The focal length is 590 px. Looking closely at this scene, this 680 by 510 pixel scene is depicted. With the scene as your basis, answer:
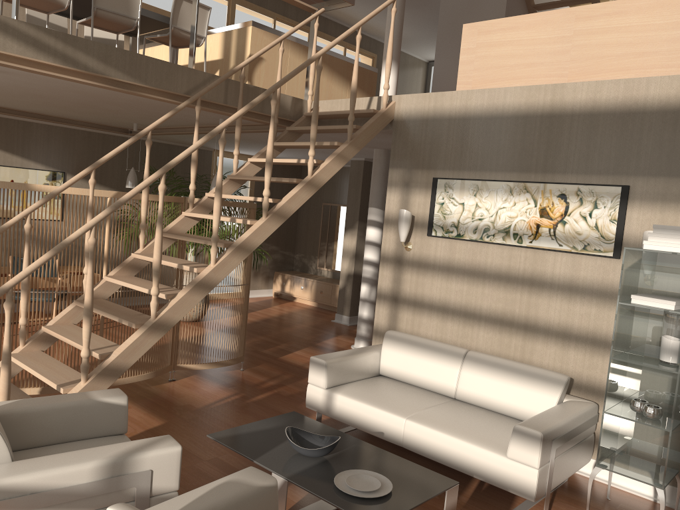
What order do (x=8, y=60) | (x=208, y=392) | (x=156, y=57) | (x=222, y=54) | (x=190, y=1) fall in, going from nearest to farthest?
(x=8, y=60), (x=208, y=392), (x=190, y=1), (x=222, y=54), (x=156, y=57)

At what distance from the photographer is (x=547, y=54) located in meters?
4.47

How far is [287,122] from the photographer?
575 centimetres

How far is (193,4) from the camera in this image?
4.84 meters

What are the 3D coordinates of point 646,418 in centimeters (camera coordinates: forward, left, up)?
(335, -174, -93)

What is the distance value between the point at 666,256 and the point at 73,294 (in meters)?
6.48

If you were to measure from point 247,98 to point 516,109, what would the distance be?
2.35 m

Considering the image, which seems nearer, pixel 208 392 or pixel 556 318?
pixel 556 318

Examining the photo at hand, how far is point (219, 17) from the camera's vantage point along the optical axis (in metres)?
8.99

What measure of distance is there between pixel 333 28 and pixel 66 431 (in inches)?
372

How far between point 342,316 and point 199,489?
6.40m

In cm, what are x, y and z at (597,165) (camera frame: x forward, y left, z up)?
(403, -176, 62)

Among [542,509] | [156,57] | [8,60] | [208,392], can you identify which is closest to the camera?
[542,509]

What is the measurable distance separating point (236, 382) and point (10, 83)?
327 cm

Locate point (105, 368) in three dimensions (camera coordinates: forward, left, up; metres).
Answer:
(3.45, 1.37, -0.67)

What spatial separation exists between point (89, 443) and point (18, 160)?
5418 millimetres

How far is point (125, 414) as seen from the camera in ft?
10.2

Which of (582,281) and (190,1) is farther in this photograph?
(190,1)

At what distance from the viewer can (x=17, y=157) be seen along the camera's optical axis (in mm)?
7147

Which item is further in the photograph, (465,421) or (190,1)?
(190,1)

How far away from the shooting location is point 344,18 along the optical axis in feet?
35.2

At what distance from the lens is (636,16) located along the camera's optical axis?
4051 mm

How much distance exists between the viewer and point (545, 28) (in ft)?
14.7
